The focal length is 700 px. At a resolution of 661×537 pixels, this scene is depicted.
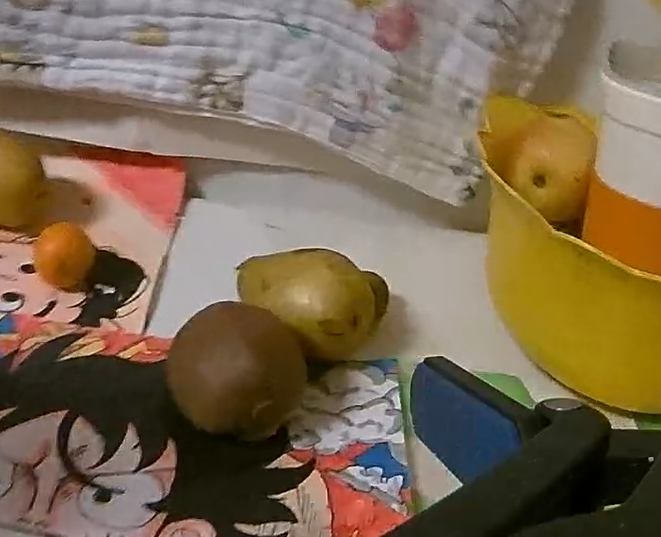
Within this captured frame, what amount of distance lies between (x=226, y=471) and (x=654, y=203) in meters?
0.219

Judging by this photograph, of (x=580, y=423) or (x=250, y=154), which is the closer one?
(x=580, y=423)

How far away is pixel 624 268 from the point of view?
0.262 metres

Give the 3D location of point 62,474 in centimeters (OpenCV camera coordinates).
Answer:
(-10.2, 8.3, 25.5)

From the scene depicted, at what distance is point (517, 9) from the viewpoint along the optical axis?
1.184ft

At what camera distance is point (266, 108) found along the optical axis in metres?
0.401

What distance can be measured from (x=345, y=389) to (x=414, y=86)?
0.570 ft

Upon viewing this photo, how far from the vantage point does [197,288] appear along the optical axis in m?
0.381

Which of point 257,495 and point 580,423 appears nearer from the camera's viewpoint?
point 580,423

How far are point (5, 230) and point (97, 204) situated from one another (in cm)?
6.3

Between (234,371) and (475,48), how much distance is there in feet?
0.738

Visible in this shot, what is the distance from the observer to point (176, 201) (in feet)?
1.436

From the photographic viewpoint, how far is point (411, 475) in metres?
0.286

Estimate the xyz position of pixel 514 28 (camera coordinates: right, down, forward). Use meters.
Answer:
(0.107, -0.129, 0.368)

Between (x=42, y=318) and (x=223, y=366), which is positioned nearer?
(x=223, y=366)

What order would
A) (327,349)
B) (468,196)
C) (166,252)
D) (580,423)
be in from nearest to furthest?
(580,423), (327,349), (166,252), (468,196)

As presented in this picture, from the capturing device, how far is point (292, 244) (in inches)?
16.85

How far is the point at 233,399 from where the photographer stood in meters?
0.270

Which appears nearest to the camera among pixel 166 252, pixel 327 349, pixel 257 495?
pixel 257 495

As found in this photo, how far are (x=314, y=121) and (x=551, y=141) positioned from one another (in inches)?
5.40

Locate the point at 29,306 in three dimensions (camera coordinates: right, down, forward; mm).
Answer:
(-154, 22, 340)

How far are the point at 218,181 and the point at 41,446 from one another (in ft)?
0.776

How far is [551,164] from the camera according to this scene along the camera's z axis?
1.154 ft
